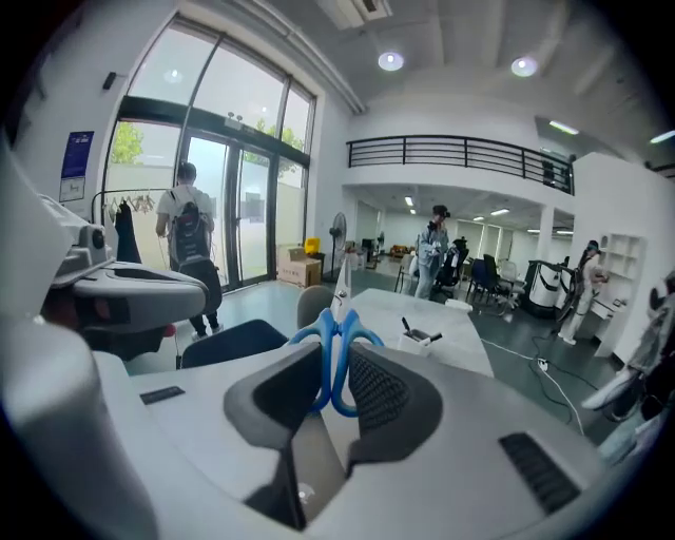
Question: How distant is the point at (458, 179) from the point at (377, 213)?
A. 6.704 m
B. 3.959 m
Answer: B. 3.959 m

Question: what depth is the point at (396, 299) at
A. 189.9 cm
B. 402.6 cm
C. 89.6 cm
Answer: C. 89.6 cm

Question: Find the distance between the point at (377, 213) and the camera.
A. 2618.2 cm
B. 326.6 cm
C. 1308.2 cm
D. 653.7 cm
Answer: D. 653.7 cm

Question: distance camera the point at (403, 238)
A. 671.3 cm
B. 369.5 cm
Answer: A. 671.3 cm

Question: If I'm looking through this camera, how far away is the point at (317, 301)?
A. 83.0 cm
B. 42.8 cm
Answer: A. 83.0 cm

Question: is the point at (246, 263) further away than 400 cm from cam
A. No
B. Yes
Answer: A. No

